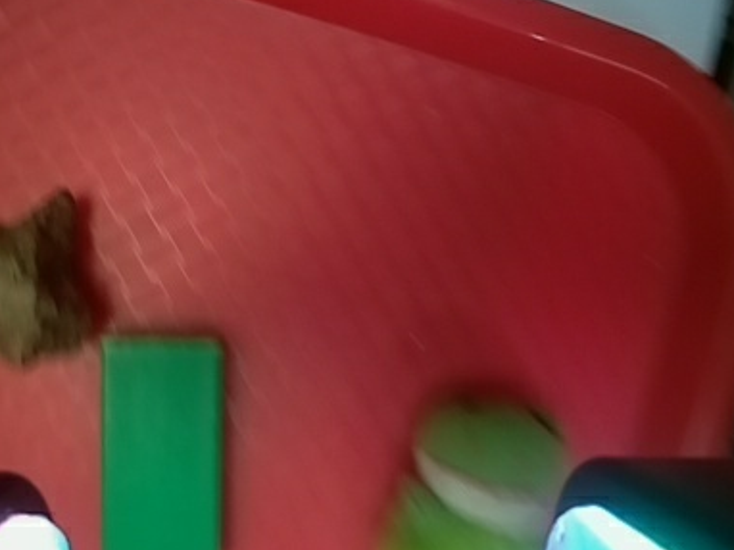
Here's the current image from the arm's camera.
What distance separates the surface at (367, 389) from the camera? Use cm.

17.8 cm.

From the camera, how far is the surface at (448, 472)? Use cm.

15.5 cm.

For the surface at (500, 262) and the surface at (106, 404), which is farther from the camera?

The surface at (500, 262).

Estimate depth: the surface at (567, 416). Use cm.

18.9 cm.

